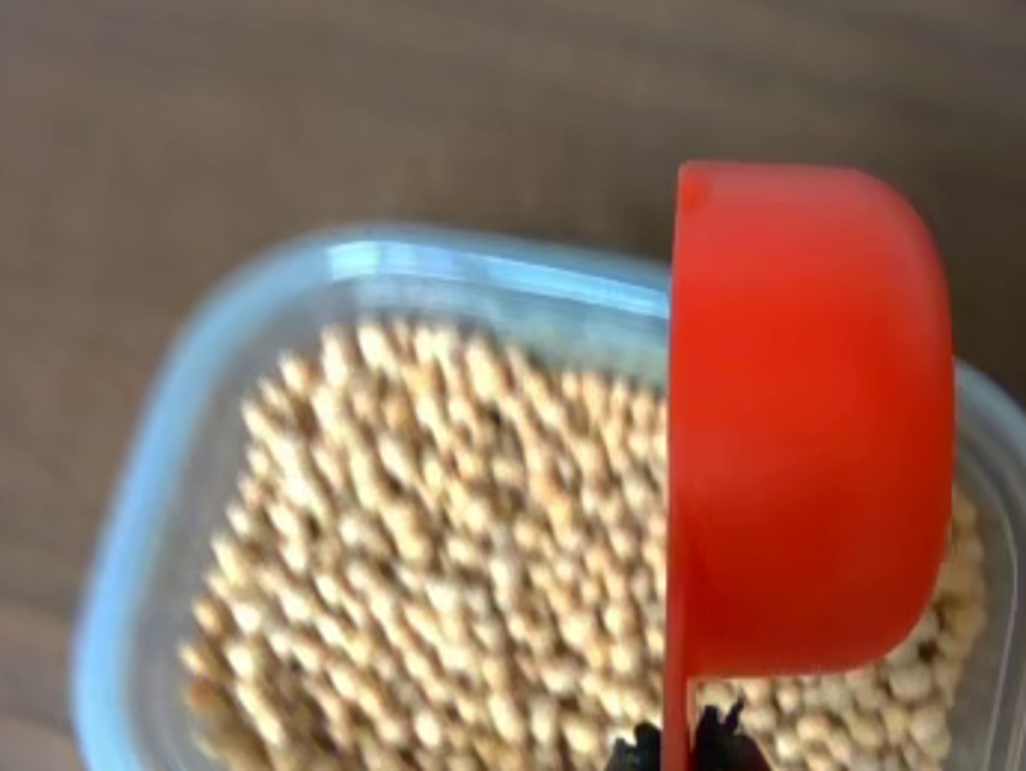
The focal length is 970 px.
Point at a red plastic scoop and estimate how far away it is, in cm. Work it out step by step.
Pixel: (807, 385)
Edges: (671, 487), (950, 492)
Size in the image = √((950 - 671)² + (492 - 487)²) = 279 px
Actual size ≈ 2.9 cm
Distance from the camera = focal length × actual size / size in the image = 970 × 2.9 / 279 = 10.1 cm
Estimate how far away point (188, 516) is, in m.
0.168
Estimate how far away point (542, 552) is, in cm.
18.6
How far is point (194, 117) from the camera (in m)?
0.250
